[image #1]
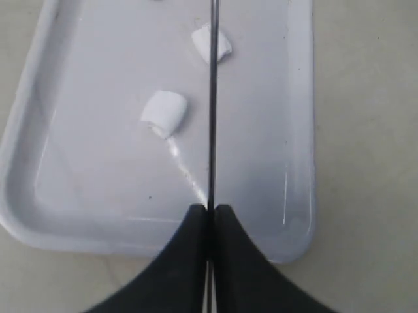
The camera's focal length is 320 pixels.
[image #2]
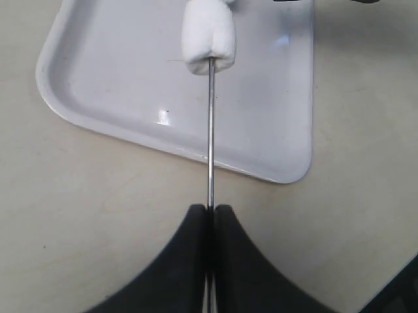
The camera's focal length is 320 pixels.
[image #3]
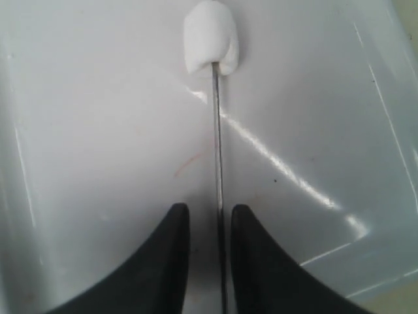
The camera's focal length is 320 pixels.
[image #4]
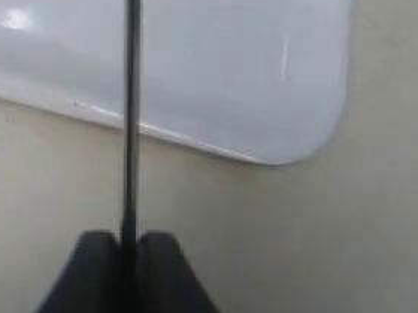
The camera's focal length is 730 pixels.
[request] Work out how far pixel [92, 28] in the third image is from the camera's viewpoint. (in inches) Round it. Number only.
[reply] 5
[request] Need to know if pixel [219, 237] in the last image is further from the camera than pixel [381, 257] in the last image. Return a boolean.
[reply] false
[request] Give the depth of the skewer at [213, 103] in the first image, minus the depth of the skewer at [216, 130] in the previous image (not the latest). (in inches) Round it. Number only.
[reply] 4
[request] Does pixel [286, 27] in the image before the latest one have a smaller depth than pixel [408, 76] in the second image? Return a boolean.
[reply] true
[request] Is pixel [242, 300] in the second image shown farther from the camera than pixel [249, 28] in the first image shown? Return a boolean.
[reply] false
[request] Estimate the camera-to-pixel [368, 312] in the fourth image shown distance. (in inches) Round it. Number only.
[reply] 9
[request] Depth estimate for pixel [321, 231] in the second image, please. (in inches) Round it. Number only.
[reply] 9
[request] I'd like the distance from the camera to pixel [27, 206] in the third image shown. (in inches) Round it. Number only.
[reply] 5
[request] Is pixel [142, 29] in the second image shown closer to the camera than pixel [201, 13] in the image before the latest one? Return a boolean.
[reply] false
